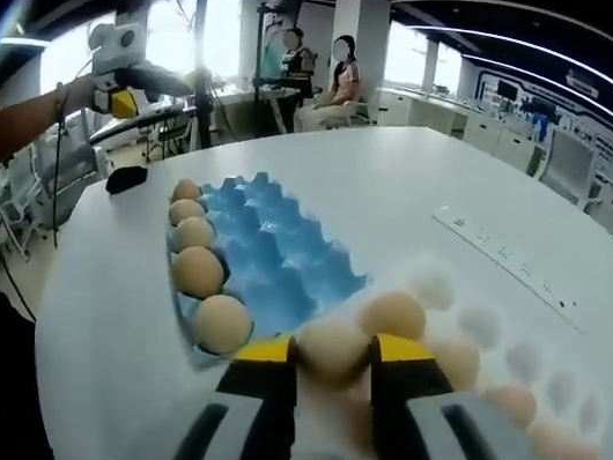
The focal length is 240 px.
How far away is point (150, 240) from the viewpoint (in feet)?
0.860

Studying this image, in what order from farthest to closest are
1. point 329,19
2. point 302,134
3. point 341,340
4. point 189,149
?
point 329,19 → point 189,149 → point 302,134 → point 341,340

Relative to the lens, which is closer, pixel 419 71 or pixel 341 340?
pixel 341 340

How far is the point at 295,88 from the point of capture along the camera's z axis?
6.391ft

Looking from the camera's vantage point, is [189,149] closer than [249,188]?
No

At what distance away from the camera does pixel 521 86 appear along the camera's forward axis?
3780 millimetres

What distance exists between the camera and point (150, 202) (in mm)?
334

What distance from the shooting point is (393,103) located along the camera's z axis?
2.697 m

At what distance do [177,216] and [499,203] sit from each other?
1.691 ft

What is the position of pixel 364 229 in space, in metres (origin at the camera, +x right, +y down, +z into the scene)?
(0.070, 0.000, 0.288)

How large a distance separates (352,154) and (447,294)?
0.398 metres

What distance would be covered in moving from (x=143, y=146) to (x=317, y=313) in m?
4.184

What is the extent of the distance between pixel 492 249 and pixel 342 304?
24.0 cm

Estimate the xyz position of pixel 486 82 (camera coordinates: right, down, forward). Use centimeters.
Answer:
(516.7, -437.4, 467.9)

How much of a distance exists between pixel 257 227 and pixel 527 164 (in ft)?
7.984

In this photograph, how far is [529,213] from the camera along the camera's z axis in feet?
1.094

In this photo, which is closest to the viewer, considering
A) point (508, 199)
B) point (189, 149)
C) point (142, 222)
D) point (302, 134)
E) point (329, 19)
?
point (142, 222)

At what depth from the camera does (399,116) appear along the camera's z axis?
267.6 cm

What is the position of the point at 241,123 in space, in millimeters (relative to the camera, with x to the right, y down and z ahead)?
(-609, -950, 1987)

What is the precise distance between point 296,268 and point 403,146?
0.539 meters

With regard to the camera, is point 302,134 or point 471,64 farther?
point 471,64

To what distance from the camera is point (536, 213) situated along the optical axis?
337 millimetres

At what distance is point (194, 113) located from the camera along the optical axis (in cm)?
62.1
